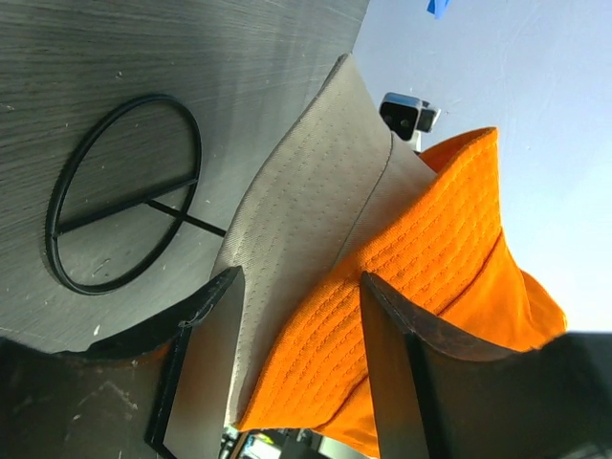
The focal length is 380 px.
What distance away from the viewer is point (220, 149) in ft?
1.144

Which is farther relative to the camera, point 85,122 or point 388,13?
point 388,13

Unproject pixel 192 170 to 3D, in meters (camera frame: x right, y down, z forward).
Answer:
(-0.096, -0.051, 0.316)

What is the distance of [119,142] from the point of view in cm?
21.8

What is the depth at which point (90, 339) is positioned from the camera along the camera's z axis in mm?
276

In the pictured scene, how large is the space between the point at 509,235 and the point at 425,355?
2.729 ft

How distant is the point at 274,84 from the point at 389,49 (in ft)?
1.325

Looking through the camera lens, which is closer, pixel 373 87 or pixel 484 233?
pixel 484 233

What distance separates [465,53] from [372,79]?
0.566 feet

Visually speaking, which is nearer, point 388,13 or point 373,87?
point 388,13

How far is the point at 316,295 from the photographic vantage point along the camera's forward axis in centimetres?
15.3

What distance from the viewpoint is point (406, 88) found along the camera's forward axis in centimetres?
72.9

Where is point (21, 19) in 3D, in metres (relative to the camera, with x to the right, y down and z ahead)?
(-0.108, -0.080, 0.141)

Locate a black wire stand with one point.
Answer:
[124,191]

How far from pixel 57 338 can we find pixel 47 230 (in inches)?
3.50

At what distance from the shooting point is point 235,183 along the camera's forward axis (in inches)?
16.58

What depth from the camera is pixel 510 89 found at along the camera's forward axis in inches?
26.93

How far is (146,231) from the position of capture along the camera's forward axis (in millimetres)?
289
